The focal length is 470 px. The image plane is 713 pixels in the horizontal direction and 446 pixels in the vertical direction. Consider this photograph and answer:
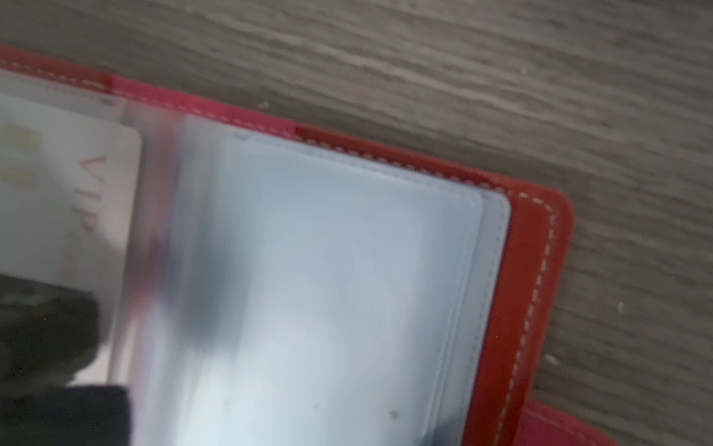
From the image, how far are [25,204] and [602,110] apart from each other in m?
0.119

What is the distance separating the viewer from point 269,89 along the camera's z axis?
103 millimetres

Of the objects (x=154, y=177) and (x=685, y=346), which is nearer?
(x=685, y=346)

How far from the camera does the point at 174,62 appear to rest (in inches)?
4.29

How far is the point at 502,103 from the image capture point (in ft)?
0.288

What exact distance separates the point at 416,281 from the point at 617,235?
0.132ft

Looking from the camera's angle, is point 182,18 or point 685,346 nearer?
point 685,346

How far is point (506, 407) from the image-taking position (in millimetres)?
89

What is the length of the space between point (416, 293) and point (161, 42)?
75 mm

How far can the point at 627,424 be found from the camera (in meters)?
0.088

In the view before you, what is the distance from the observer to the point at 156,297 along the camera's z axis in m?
0.108

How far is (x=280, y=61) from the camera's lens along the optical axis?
101 mm

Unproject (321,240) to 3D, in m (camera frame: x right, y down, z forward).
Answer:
(-0.006, 0.003, 0.095)

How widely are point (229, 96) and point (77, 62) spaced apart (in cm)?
3.7

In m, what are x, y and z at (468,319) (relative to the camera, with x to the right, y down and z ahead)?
(0.022, 0.017, 0.088)

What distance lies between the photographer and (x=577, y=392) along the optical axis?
9.0cm

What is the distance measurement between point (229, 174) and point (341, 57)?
31 millimetres

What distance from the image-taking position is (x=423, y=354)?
0.299 ft

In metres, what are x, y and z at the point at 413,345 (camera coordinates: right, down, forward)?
(0.012, 0.023, 0.092)

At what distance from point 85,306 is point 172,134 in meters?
0.034

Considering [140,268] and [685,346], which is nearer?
[685,346]
